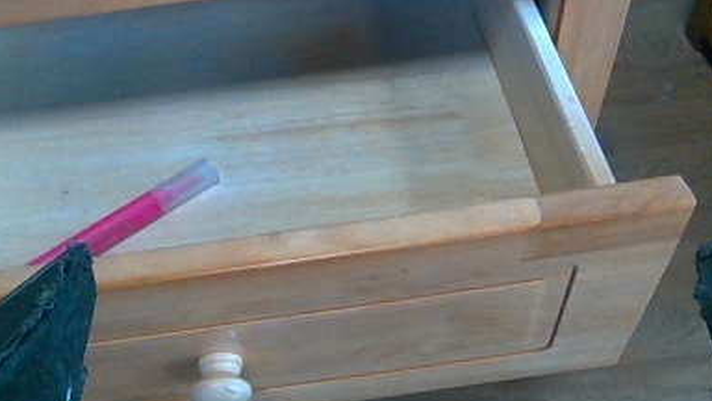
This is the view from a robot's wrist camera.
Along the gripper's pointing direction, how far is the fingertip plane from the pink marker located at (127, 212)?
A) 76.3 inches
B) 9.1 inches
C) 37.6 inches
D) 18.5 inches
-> B)
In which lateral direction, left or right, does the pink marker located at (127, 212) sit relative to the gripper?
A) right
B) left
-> B)
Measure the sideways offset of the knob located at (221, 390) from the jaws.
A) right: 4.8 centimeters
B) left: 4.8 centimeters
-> B)
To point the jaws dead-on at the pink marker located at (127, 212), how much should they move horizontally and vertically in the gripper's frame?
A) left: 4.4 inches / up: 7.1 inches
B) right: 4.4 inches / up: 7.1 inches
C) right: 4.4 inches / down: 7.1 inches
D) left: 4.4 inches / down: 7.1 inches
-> D)
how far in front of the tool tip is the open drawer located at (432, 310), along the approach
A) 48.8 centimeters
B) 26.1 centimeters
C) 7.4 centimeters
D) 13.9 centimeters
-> D)
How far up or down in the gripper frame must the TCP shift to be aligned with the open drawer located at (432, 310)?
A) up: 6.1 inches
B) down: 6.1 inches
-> B)
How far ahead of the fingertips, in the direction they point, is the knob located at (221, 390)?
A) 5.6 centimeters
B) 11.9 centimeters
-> B)
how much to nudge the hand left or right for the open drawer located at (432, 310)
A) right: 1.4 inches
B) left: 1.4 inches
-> A)
